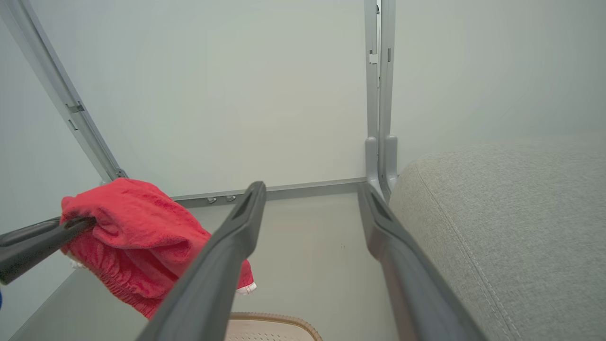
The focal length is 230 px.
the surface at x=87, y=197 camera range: 0.21 m
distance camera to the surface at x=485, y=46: 0.62 m
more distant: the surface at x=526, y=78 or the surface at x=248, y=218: the surface at x=526, y=78
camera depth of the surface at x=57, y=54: 0.68 m
